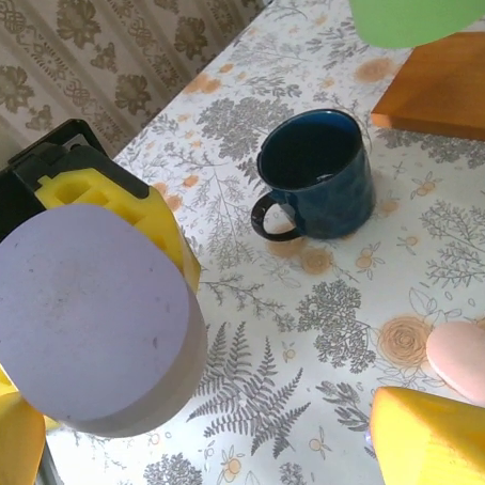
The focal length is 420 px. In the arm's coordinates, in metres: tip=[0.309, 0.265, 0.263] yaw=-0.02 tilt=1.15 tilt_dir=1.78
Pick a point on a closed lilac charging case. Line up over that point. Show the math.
Closed lilac charging case: at (89, 315)
Spot straight below the gripper: (208, 410)
Error right in the picture ≈ -0.013 m
Error up in the picture ≈ 0.015 m
Picture right, in the arm's axes = (cos(yaw), sin(yaw)) = (cos(-0.02), sin(-0.02)) = (1.000, -0.020)
Picture up, in the arm's axes = (-sin(yaw), cos(yaw)) = (0.020, 1.000)
Move = error right * picture right + error up * picture up = -0.013 * (1.000, -0.020) + 0.015 * (0.020, 1.000) = (-0.013, 0.015) m
Goal = tip + move = (0.309, 0.265) + (-0.013, 0.015) = (0.296, 0.280) m
Distance to move = sqrt((-0.013)^2 + 0.015^2) = 0.01985 m
Lined up before moving (within 0.02 m)? 0.01985 < 0.02, so yes
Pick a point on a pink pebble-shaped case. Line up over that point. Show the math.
Pink pebble-shaped case: at (474, 362)
Spot straight below the gripper: (208, 410)
Error right in the picture ≈ 0.082 m
Error up in the picture ≈ 0.076 m
Picture right, in the arm's axes = (cos(yaw), sin(yaw)) = (cos(-0.02), sin(-0.02)) = (1.000, -0.020)
Picture up, in the arm's axes = (-sin(yaw), cos(yaw)) = (0.020, 1.000)
Move = error right * picture right + error up * picture up = 0.082 * (1.000, -0.020) + 0.076 * (0.020, 1.000) = (0.084, 0.074) m
Goal = tip + move = (0.309, 0.265) + (0.084, 0.074) = (0.393, 0.339) m
Distance to move = sqrt(0.084^2 + 0.074^2) = 0.112 m
Lined up before moving (within 0.02 m)? 0.112 >= 0.02, so no
